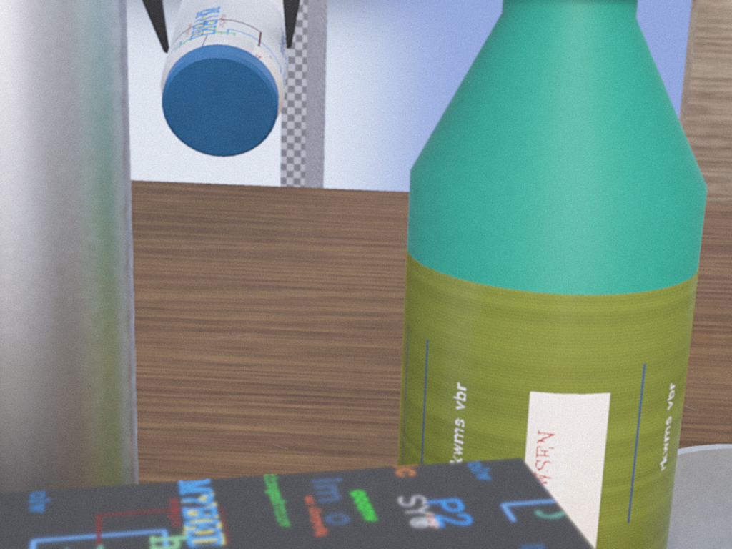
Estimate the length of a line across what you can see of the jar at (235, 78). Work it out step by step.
Physical span ≈ 6.9 cm
Opposite edges: (161, 78), (285, 78)
Apparent span = 285 - 161 = 124 px
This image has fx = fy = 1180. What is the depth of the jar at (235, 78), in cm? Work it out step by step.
Depth = focal length * physical span / apparent span = 1180 * 6.9 / 124 = 65.7 cm
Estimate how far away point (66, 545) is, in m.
0.123
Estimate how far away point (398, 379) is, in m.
0.438
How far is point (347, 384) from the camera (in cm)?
43.1
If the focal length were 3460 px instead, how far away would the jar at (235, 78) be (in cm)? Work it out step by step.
Depth = focal length * physical span / apparent span = 3460 * 6.9 / 124 = 192.5 cm
